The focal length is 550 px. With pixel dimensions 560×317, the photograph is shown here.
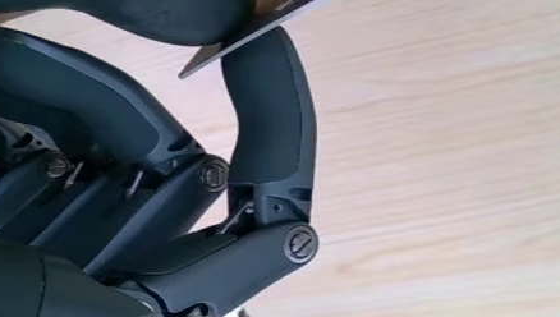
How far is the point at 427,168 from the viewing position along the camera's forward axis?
13.92 inches

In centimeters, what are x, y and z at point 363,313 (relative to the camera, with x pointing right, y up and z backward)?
(6.2, -11.6, -41.7)

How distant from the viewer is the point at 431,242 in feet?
1.255

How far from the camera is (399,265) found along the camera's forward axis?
393mm

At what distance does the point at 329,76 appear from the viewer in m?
0.325

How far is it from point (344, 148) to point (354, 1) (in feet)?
0.301

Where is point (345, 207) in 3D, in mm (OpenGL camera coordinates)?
(43, -33, -371)

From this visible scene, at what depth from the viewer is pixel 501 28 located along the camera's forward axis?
306 mm

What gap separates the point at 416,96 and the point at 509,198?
0.316 feet

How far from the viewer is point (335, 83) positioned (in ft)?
1.073

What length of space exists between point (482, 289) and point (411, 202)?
9.3 centimetres

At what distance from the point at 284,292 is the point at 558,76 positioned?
0.750 ft

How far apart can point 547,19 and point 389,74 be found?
3.36 inches

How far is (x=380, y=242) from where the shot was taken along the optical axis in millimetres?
384

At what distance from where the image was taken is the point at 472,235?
378 mm

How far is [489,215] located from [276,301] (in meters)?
0.161

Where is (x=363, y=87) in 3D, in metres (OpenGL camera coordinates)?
(0.048, 0.042, -0.328)

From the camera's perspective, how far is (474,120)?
1.100 feet
